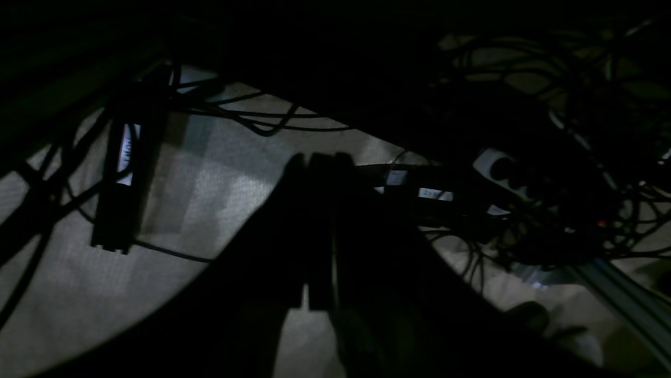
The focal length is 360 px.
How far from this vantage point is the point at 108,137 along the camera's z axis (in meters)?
0.470

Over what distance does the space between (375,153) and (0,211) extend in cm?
54.5

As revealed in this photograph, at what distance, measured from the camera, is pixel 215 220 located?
608 mm

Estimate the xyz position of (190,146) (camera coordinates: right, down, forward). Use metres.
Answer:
(-0.218, -0.063, 0.554)

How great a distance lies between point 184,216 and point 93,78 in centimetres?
39.8

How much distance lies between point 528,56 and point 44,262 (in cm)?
85.7

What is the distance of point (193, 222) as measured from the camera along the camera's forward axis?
600mm

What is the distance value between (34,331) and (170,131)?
0.396m

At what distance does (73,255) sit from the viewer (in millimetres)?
547

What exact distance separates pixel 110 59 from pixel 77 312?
519 mm

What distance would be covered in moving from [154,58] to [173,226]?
33.1cm

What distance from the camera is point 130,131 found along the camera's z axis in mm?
475

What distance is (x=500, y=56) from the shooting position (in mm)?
643

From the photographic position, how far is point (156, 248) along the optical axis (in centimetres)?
59.3

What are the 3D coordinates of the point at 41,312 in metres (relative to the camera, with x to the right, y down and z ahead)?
(-0.461, 0.194, 0.573)

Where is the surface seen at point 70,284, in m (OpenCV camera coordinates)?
(-0.407, 0.147, 0.563)

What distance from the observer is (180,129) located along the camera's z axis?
54.2cm

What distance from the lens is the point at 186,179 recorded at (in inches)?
22.50
